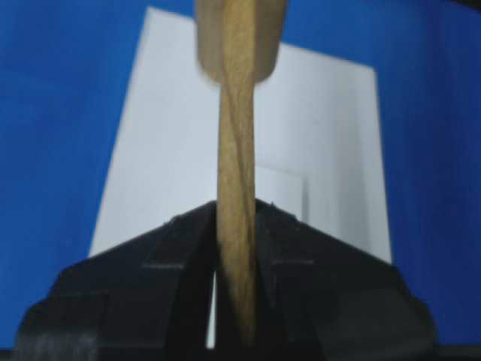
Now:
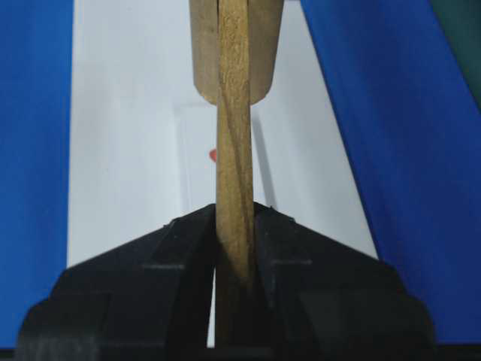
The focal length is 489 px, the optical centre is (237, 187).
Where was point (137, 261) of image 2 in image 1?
on the gripper
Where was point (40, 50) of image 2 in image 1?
[92, 57]
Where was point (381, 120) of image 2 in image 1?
[429, 218]
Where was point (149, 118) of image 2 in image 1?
[191, 161]
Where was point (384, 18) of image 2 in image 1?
[453, 104]
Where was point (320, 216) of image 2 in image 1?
hidden
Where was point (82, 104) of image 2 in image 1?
[124, 129]
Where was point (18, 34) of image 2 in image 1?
[73, 33]
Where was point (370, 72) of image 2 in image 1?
[428, 161]
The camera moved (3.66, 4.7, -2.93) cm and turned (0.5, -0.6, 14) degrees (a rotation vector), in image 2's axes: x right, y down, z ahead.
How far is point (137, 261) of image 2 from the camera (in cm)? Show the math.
Same point in image 1: it moves with the camera, so can't triangulate
Depth by eye ≈ 8.6 cm
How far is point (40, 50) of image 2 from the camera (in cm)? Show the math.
Same point in image 1: (92, 57)
Lens distortion: small
Without the rotation = (92, 57) rotated by (-0.5, 0.6, -14) degrees = (71, 100)
Disparity in y = 100 - 50 = 50 px
Pixels from centre = 100 - 187 = -87 px
Depth = (focal length × move down - pixels from centre × move ahead) / disparity = (489 × 4.7 - (-87) × (-2.93)) / 50 = (2298.3 - 254.91) / 50 = 2043.39 / 50 = 40.9 cm
